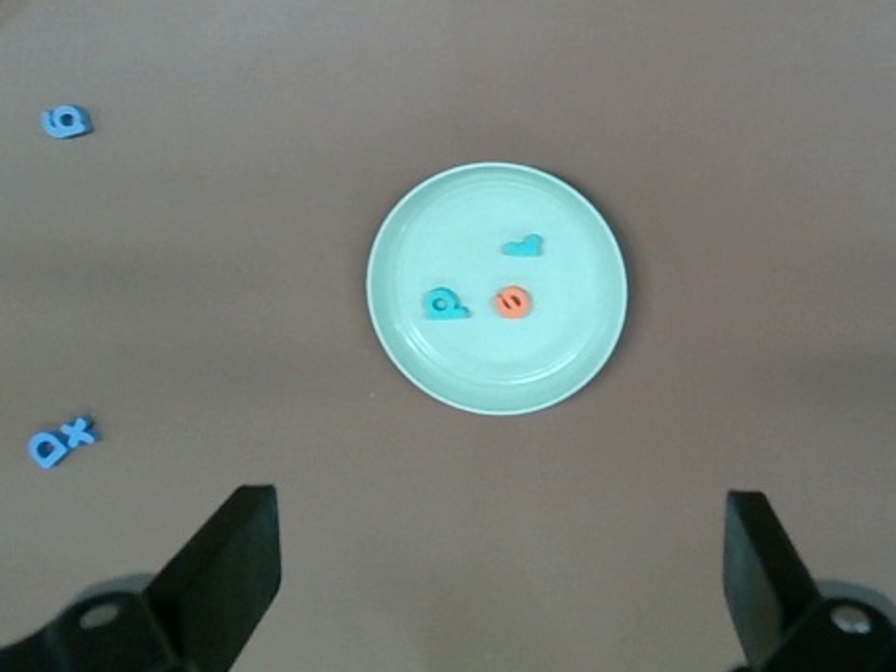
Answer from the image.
width of the blue plate located at (496, 276) in scene: 19.8 centimeters
